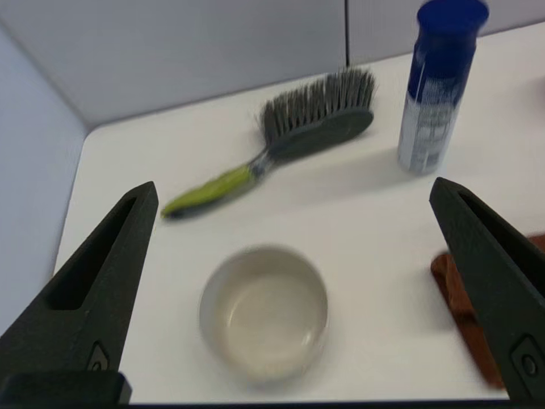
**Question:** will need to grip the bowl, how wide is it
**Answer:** ~11.3 centimeters.

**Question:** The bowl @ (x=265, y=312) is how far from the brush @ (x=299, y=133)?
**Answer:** ~20.4 centimeters.

